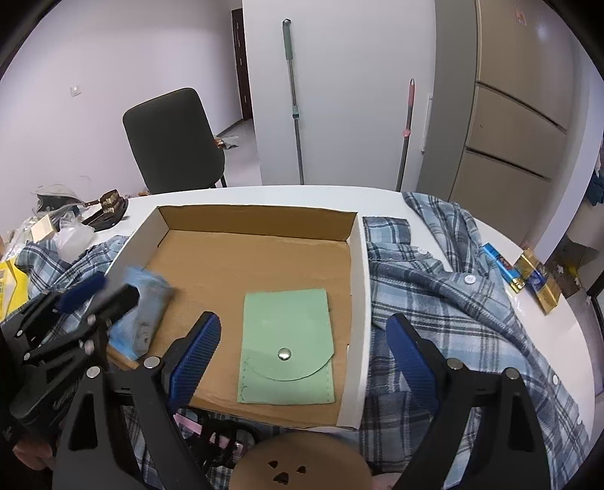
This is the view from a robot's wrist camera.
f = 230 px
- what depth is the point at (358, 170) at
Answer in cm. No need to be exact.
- 126 cm.
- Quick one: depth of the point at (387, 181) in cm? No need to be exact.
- 127 cm.
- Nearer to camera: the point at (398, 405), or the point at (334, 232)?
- The point at (398, 405).
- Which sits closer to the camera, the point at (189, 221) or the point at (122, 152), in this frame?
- The point at (189, 221).
